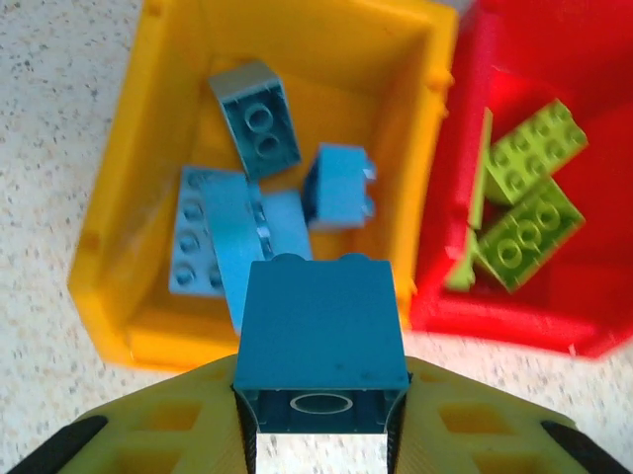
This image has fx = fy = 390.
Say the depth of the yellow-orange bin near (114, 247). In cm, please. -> 14.0 cm
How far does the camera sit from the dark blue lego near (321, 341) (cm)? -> 7.7 cm
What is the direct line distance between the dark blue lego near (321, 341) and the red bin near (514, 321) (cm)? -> 15.1 cm
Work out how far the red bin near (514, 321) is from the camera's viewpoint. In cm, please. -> 19.0 cm
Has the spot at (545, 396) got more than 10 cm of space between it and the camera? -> yes
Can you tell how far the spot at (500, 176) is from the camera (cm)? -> 21.5 cm
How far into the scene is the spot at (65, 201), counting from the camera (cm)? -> 20.4 cm
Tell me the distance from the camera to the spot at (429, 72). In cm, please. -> 15.4 cm
